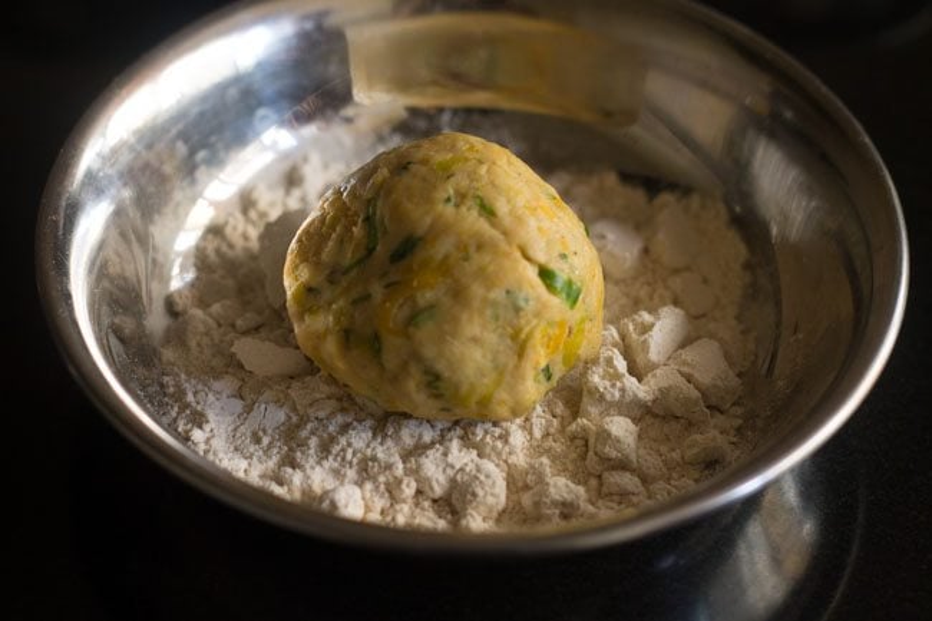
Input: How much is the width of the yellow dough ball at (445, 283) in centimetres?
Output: 5.0 cm wide.
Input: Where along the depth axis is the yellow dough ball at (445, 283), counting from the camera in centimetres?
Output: Maybe 26.3 cm.
